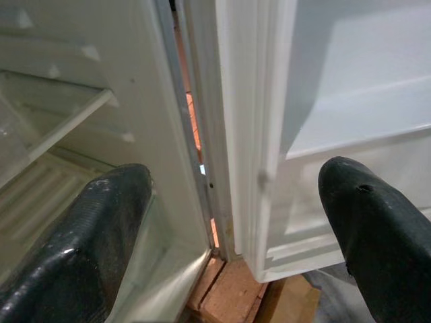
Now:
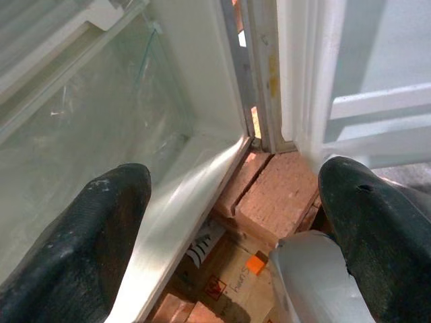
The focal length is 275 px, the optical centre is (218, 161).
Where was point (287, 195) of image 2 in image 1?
[238, 294]
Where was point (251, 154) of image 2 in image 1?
[212, 259]
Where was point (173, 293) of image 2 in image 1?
out of view
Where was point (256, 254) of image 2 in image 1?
out of view
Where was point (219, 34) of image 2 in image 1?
[195, 202]
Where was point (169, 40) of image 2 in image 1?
[161, 197]
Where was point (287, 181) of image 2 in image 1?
[237, 282]
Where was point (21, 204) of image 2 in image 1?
out of view
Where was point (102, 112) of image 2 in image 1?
hidden
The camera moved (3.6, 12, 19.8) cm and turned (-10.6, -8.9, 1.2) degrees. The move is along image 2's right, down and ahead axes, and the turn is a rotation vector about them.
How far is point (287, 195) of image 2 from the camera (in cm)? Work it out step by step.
Match in image 1: (238, 294)
Lens distortion: small
Corrected for the turn = (238, 294) rotated by (10.6, 8.9, -1.2) degrees = (281, 237)
Parallax in y = 237 - 195 = 42 px
Pixels from centre = 237 - 161 = 76 px
Depth = (focal length * move down - pixels from centre * move ahead) / parallax = (275 * 12 - 76 * 19.8) / 42 = (3300 - 1504.8) / 42 = 1795.2 / 42 = 42.7 cm
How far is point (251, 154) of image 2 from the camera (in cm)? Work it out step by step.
Match in image 1: (212, 259)
Lens distortion: small
Corrected for the turn = (212, 259) rotated by (10.6, 8.9, -1.2) degrees = (256, 205)
Parallax in y = 205 - 154 = 51 px
Pixels from centre = 205 - 161 = 44 px
Depth = (focal length * move down - pixels from centre * move ahead) / parallax = (275 * 12 - 44 * 19.8) / 51 = (3300 - 871.2) / 51 = 2428.8 / 51 = 47.6 cm
